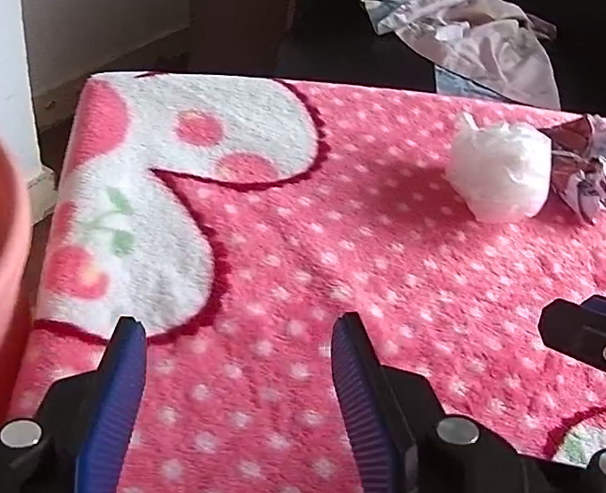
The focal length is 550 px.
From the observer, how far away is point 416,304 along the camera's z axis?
0.266 m

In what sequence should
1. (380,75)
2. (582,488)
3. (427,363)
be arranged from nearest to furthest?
(582,488)
(427,363)
(380,75)

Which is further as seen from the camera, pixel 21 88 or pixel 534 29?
pixel 534 29

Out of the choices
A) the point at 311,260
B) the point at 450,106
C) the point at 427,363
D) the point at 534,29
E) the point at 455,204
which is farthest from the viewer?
the point at 534,29

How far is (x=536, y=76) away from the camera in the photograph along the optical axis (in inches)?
30.11

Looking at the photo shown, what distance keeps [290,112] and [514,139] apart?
0.146 meters

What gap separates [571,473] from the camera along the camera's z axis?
78mm

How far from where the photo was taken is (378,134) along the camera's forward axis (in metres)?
0.358

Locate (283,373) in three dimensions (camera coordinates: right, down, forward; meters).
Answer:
(-0.008, 0.053, 0.226)

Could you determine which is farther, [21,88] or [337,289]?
[21,88]

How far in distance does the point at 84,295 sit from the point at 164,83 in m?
0.180

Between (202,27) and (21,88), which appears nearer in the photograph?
(21,88)

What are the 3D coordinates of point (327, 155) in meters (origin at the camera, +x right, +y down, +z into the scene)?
(0.015, -0.055, 0.335)

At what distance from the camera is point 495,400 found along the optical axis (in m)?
0.232

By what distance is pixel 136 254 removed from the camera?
0.255m

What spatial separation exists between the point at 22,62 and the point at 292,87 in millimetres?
577

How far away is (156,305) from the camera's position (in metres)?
0.237

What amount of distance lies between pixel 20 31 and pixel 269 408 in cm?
72.9

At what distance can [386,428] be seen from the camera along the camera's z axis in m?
0.085

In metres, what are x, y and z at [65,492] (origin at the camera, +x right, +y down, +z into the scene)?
(-0.033, 0.037, 0.069)

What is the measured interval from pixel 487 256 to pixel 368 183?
8.3 centimetres

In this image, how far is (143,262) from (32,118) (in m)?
0.696

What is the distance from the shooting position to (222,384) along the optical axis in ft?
0.712
